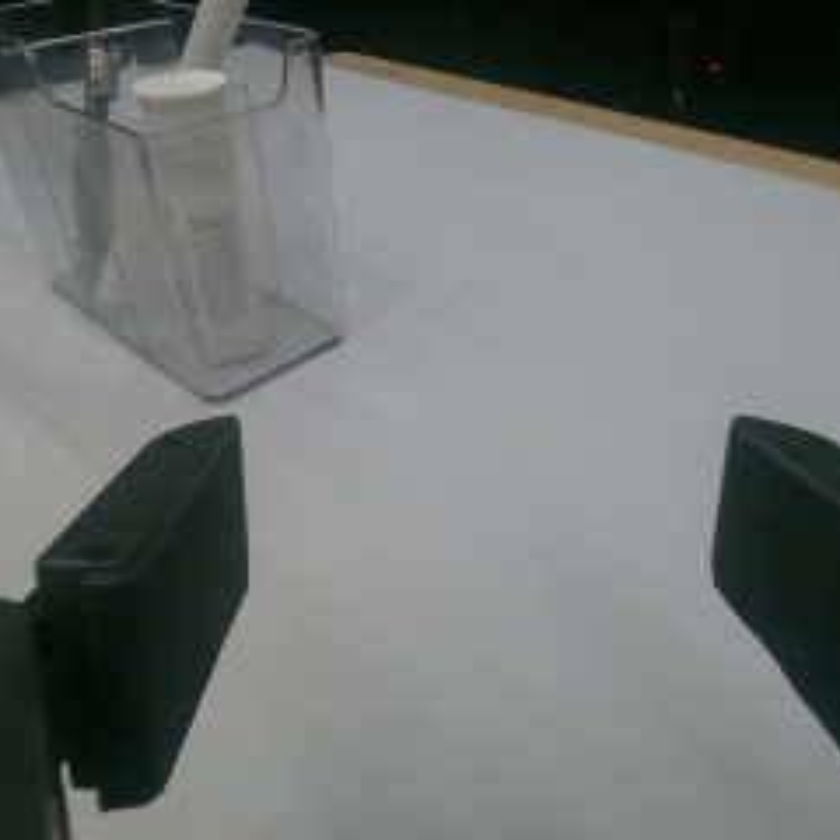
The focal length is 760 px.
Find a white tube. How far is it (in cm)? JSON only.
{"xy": [183, 96], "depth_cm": 23.2}
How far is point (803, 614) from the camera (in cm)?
8.2
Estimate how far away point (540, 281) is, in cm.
30.5
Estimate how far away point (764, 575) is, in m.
0.089
